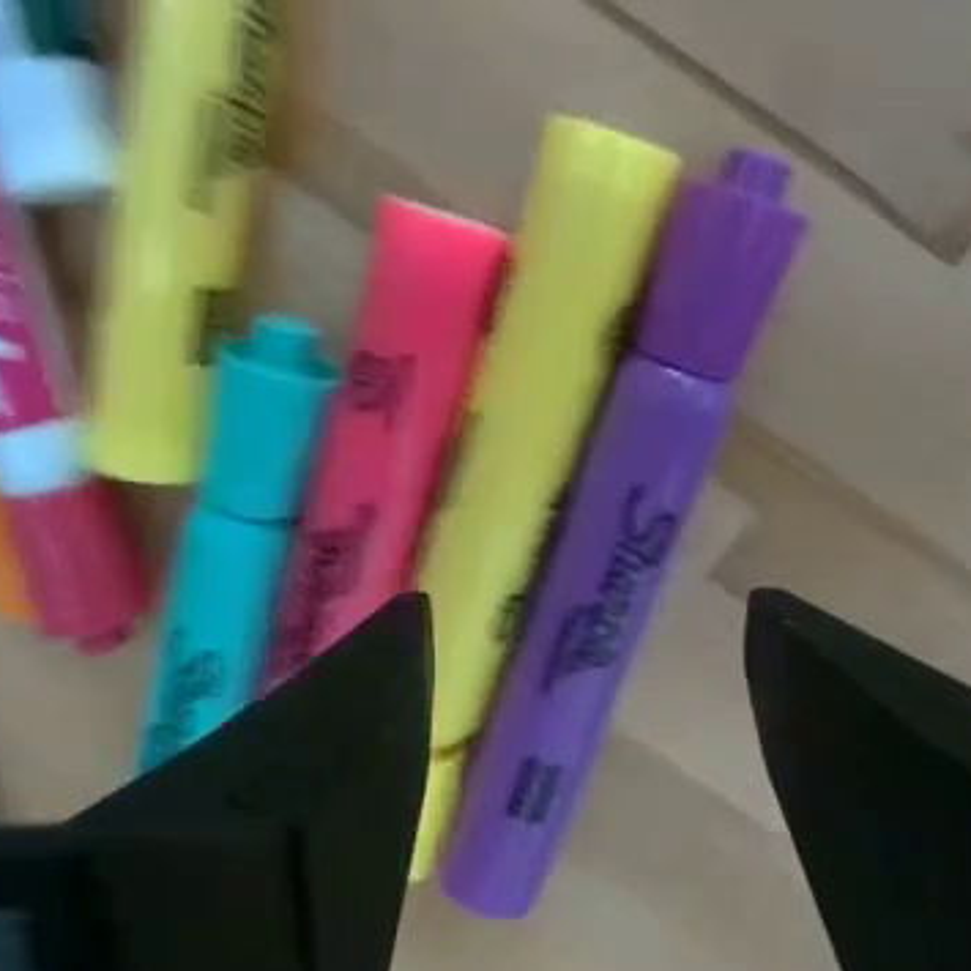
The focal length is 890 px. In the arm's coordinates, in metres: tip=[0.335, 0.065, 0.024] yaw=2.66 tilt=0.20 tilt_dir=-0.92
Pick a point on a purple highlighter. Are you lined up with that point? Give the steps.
Purple highlighter: at (608, 521)
Going straight down, the gripper lands at: (618, 584)
Gap right in the picture ≈ -0.002 m
Gap up in the picture ≈ 0.009 m
Picture right, in the arm's axes = (cos(yaw), sin(yaw)) = (cos(2.66), sin(2.66)) = (-0.886, 0.463)
Picture up, in the arm's axes = (-sin(yaw), cos(yaw)) = (-0.463, -0.886)
Move = gap right × picture right + gap up × picture up = -0.002 × (-0.886, 0.463) + 0.009 × (-0.463, -0.886) = (-0.002, -0.009) m
New position = tip + move = (0.335, 0.065) + (-0.002, -0.009) = (0.333, 0.056) m
Length of the move = √((-0.002)² + (-0.009)²) = 0.009 m
Lined up (within 0.02 m)? 0.009 < 0.02, so yes
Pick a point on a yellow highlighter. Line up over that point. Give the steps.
Yellow highlighter: at (542, 411)
Going straight down, the gripper lands at: (618, 584)
Gap right in the picture ≈ -0.012 m
Gap up in the picture ≈ 0.024 m
Picture right, in the arm's axes = (cos(yaw), sin(yaw)) = (cos(2.66), sin(2.66)) = (-0.886, 0.463)
Picture up, in the arm's axes = (-sin(yaw), cos(yaw)) = (-0.463, -0.886)
Move = gap right × picture right + gap up × picture up = -0.012 × (-0.886, 0.463) + 0.024 × (-0.463, -0.886) = (0.000, -0.027) m
New position = tip + move = (0.335, 0.065) + (0.000, -0.027) = (0.335, 0.038) m
Length of the move = √(0.000² + (-0.027)²) = 0.027 m
Already lined up (within 0.02 m)? 0.027 ≥ 0.02, so no
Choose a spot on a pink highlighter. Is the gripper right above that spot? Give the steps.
Pink highlighter: at (381, 411)
Going straight down, the gripper lands at: (618, 584)
Gap right in the picture ≈ -0.034 m
Gap up in the picture ≈ 0.024 m
Picture right, in the arm's axes = (cos(yaw), sin(yaw)) = (cos(2.66), sin(2.66)) = (-0.886, 0.463)
Picture up, in the arm's axes = (-sin(yaw), cos(yaw)) = (-0.463, -0.886)
Move = gap right × picture right + gap up × picture up = -0.034 × (-0.886, 0.463) + 0.024 × (-0.463, -0.886) = (0.019, -0.037) m
New position = tip + move = (0.335, 0.065) + (0.019, -0.037) = (0.354, 0.028) m
Length of the move = √(0.019² + (-0.037)²) = 0.042 m
Lined up (within 0.02 m)? 0.042 ≥ 0.02, so no
